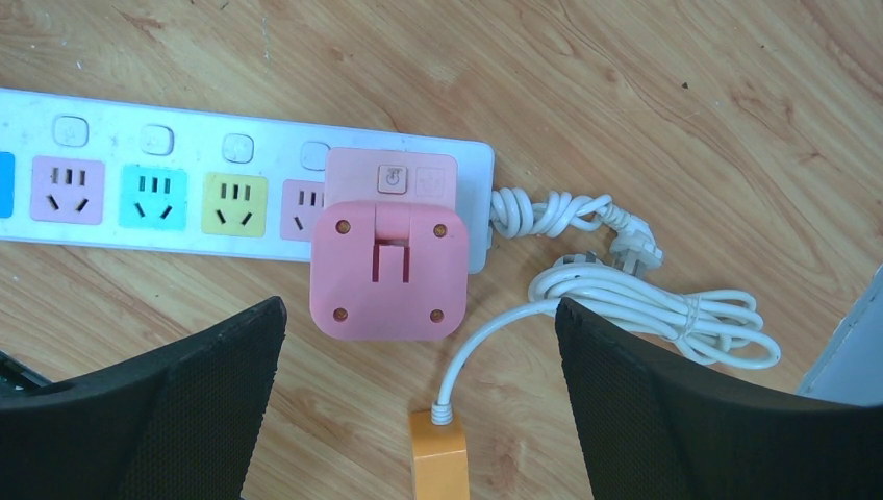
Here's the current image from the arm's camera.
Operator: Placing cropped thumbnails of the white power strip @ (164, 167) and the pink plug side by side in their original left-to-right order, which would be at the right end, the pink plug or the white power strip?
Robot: the pink plug
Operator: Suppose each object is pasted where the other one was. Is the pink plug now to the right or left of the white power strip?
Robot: left
